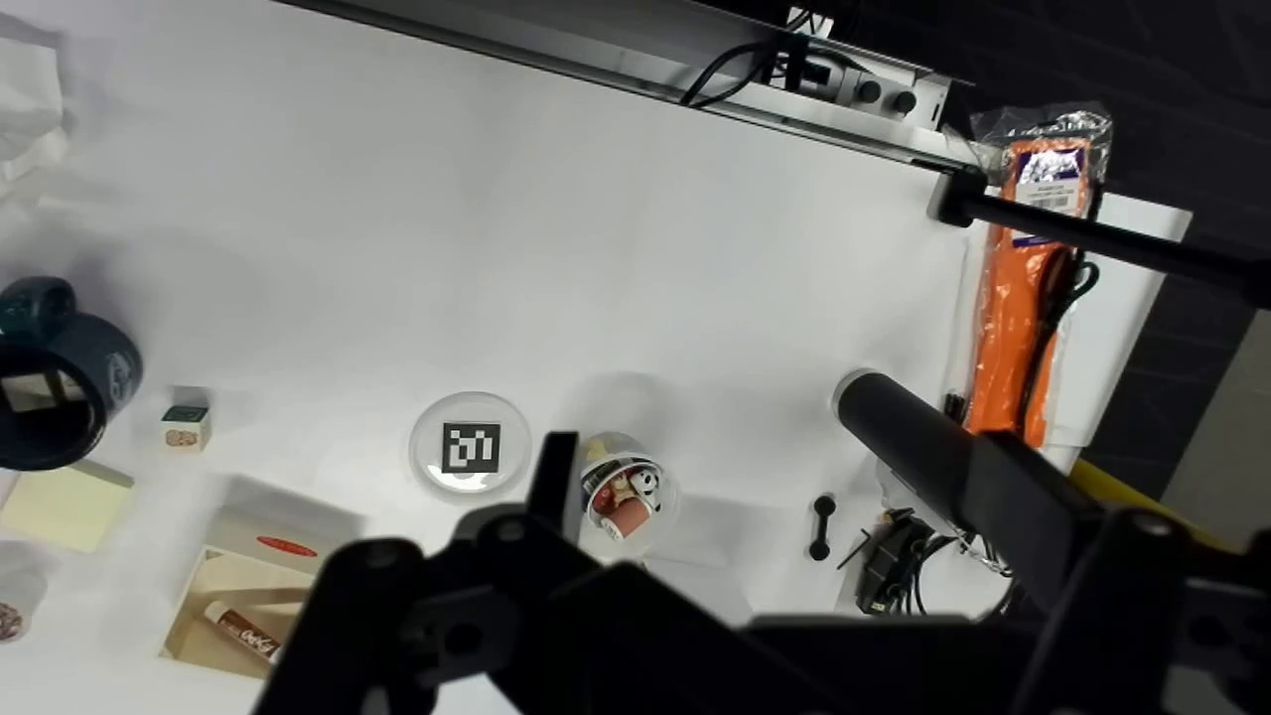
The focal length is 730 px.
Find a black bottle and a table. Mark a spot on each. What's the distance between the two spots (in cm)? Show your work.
Black bottle: pixel (900, 438), depth ≈ 69.2 cm
Table: pixel (497, 229), depth ≈ 65.4 cm
Gap in the image plane ≈ 42.0 cm
Depth gap = 69.2 - 65.4 = 3.8 cm
Total distance = sqrt(gap in the image plane^2 + depth gap^2) = sqrt(42.0^2 + 3.8^2) = 42.2 cm
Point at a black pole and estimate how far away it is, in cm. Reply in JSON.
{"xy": [1073, 233], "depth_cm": 60.8}
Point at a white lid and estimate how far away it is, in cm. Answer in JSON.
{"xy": [471, 446], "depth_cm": 72.4}
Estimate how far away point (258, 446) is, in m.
0.68
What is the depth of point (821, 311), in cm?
76.1
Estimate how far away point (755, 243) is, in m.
0.72
